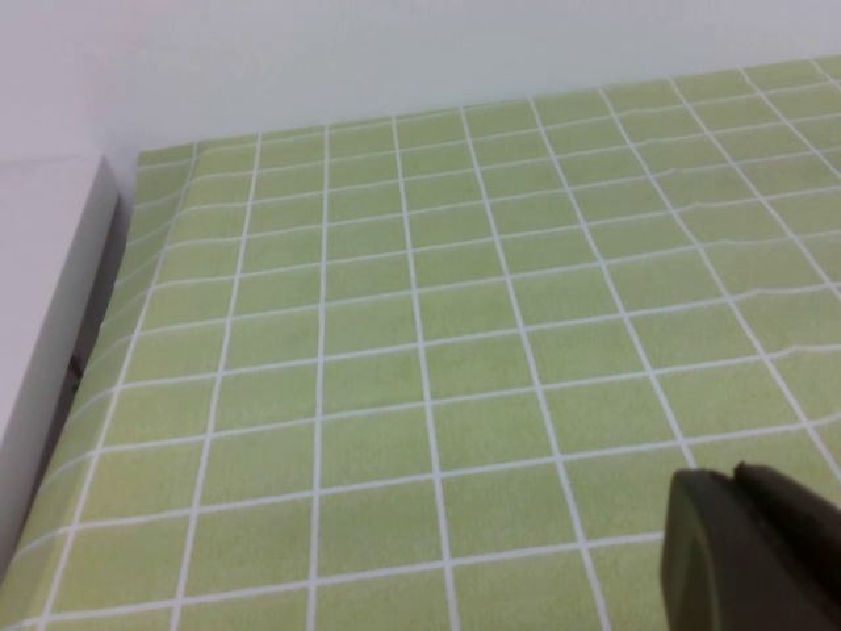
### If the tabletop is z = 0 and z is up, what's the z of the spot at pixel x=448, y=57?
4.5 cm

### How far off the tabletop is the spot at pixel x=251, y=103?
2.8 cm

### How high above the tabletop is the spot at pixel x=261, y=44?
7.4 cm

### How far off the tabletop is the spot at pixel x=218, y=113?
2.3 cm

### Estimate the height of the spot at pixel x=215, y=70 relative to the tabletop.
5.8 cm

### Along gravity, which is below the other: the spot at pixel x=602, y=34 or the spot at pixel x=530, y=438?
the spot at pixel x=530, y=438

